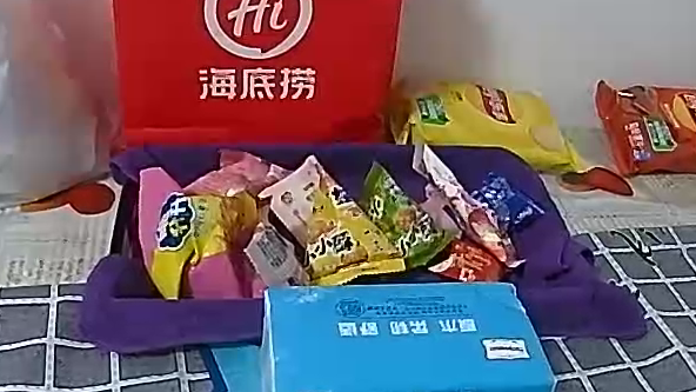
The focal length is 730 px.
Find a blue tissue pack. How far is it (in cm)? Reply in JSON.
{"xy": [366, 369], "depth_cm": 37.6}
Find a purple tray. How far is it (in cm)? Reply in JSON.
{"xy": [562, 293], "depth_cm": 46.9}
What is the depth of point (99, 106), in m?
0.61
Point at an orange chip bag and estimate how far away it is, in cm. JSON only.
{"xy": [660, 130], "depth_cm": 69.7}
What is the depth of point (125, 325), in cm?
42.9
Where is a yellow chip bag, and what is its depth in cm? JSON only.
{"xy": [444, 113], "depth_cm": 65.0}
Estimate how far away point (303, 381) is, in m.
0.37
